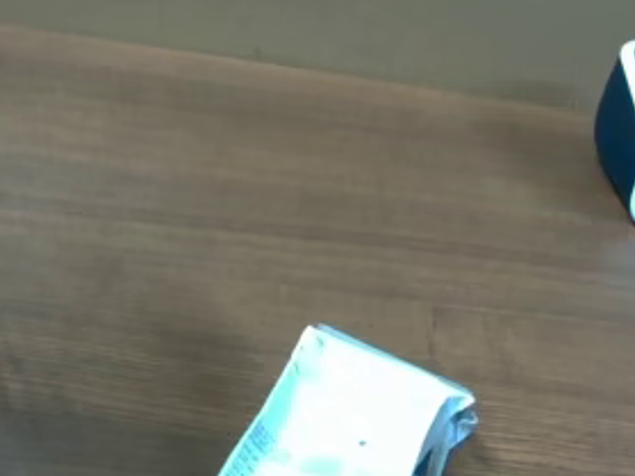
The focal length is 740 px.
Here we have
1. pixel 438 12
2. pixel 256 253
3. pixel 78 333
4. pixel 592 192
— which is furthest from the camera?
pixel 438 12

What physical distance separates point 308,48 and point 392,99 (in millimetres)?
83

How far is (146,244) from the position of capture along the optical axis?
1.312ft

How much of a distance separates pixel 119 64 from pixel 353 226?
25.8cm

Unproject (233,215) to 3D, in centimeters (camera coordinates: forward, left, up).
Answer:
(43.5, 5.0, 1.4)

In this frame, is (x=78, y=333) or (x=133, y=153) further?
(x=133, y=153)

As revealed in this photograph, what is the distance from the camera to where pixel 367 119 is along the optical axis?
0.556 meters

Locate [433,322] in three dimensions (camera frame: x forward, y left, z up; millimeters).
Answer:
(383, -59, -42)

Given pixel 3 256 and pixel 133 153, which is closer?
pixel 3 256

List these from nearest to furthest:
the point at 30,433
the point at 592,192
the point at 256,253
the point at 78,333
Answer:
the point at 30,433, the point at 78,333, the point at 256,253, the point at 592,192

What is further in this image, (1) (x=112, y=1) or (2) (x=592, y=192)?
(1) (x=112, y=1)

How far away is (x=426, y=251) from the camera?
43.2 cm

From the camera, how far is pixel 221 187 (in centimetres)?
45.5

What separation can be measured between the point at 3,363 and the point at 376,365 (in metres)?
0.161

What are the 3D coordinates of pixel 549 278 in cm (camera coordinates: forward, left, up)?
(42.6, -13.2, -2.3)

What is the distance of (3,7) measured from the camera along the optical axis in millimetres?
602

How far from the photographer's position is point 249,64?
60.3 centimetres

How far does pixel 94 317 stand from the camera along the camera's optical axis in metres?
0.352

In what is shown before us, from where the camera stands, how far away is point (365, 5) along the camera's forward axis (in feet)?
1.911

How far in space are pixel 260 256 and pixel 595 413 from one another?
0.184 m

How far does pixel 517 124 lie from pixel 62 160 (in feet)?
1.132

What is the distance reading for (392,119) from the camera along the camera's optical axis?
56.2cm

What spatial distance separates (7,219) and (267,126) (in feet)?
0.642
